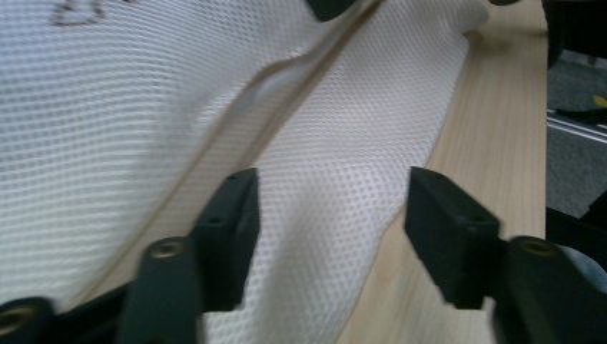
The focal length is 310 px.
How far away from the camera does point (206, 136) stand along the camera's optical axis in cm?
16.8

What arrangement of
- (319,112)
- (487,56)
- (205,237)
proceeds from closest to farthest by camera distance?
(205,237), (319,112), (487,56)

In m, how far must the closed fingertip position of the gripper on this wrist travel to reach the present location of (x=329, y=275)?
0.05

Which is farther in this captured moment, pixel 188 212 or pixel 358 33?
pixel 358 33

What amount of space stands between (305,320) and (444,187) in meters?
0.09

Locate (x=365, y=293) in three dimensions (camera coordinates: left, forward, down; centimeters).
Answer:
(-2.9, 14.5, 5.7)

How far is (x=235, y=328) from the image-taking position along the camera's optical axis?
0.368ft

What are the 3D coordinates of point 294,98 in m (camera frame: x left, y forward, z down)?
(0.006, 0.190, -0.045)

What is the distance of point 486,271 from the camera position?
7.2 cm

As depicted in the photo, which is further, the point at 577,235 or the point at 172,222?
the point at 577,235

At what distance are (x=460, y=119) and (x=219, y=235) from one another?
0.18 m

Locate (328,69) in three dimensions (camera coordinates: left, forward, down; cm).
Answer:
(-1.6, 19.9, -6.6)

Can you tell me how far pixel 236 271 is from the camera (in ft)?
0.25

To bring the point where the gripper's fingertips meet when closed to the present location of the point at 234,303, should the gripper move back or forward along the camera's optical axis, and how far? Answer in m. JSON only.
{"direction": "back", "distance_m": 0.038}

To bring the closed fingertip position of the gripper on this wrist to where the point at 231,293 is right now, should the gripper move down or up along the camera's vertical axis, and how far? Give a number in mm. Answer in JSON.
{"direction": "down", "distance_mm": 22}

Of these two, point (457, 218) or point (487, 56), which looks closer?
point (457, 218)

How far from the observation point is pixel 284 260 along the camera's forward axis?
14.4 centimetres

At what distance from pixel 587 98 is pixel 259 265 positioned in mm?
1519

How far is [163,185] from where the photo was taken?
0.504 ft

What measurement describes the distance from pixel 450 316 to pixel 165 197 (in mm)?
147

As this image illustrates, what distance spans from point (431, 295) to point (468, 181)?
0.07 meters

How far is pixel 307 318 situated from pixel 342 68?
0.485ft

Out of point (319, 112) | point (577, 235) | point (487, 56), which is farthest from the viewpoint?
point (577, 235)

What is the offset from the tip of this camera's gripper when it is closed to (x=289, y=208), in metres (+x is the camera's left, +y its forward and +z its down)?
(0.016, 0.041, 0.011)

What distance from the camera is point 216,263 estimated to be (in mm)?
71

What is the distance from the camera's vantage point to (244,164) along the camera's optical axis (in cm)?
16.8

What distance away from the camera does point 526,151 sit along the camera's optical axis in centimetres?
19.3
